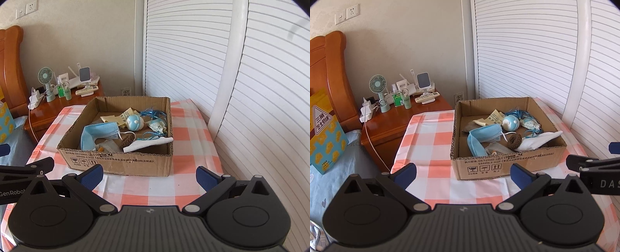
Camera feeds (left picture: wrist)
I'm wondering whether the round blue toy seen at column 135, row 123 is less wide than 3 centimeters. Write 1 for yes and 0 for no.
0
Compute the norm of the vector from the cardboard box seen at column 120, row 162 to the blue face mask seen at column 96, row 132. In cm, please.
about 12.5 centimeters
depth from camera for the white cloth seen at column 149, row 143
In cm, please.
about 27.0 centimeters
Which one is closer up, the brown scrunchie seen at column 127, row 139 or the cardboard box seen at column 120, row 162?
the cardboard box
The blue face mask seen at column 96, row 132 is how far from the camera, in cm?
about 35.7 centimeters
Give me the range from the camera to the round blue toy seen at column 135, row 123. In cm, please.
about 38.2 centimeters
